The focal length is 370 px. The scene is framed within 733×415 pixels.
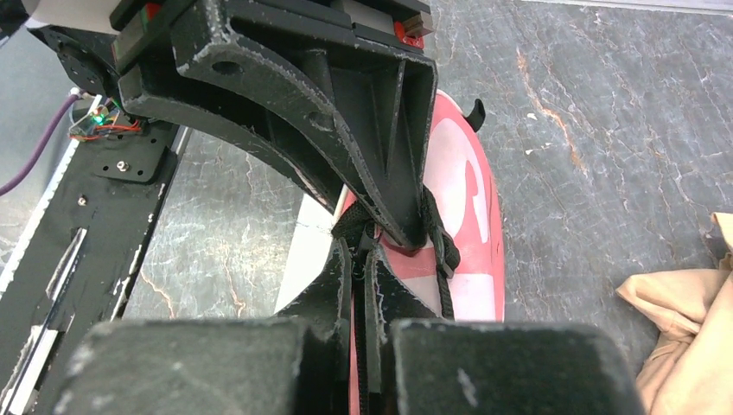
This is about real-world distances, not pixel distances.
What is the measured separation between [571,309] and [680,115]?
10.54 inches

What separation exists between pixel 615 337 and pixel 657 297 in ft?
0.160

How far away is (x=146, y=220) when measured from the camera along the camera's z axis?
1.266 ft

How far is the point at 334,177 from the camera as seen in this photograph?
0.154 metres

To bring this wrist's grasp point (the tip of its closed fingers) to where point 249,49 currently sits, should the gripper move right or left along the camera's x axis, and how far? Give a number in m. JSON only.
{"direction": "left", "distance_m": 0.026}

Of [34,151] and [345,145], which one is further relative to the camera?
[34,151]

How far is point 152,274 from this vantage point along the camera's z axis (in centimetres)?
36.5

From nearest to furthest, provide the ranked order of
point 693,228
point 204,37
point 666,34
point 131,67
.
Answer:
point 204,37, point 131,67, point 693,228, point 666,34

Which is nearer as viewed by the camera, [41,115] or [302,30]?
[302,30]

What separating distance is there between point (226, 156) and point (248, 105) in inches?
11.94

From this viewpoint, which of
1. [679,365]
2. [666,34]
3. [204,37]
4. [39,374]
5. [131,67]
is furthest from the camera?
[666,34]

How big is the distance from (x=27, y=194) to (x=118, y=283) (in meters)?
0.155

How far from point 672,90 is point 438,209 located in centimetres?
43.3

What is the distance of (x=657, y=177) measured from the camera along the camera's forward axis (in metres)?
0.388

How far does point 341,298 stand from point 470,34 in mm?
470

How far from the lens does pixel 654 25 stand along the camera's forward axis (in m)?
0.466

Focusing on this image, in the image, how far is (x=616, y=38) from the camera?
0.461 metres

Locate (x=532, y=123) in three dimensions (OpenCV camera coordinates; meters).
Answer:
(0.188, -0.096, 0.417)

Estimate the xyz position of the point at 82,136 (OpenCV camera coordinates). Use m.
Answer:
(-0.313, -0.081, 0.411)

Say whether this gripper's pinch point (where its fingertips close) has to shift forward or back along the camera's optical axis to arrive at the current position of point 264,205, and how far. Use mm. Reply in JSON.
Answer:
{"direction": "forward", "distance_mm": 240}

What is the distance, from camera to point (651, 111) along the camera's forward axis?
419 millimetres

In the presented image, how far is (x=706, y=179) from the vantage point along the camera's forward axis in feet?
1.266

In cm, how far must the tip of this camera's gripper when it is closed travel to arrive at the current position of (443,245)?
3.7

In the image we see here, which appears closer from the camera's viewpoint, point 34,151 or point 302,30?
point 302,30

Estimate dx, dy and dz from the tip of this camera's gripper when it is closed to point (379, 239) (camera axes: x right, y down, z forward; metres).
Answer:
(0.008, -0.004, 0.011)

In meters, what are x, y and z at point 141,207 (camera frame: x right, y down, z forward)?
(-0.235, -0.002, 0.391)

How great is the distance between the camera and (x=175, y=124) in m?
0.418
